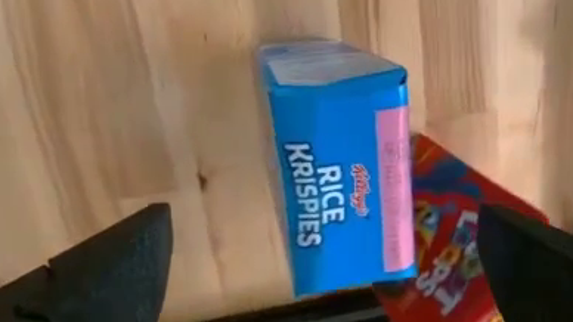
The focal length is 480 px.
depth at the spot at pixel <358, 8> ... 10 in
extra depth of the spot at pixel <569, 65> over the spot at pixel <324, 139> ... 5 in
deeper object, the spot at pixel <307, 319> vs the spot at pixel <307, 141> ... the spot at pixel <307, 319>
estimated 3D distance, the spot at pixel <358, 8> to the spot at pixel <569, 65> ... 5 in
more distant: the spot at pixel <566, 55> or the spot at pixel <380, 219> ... the spot at pixel <566, 55>
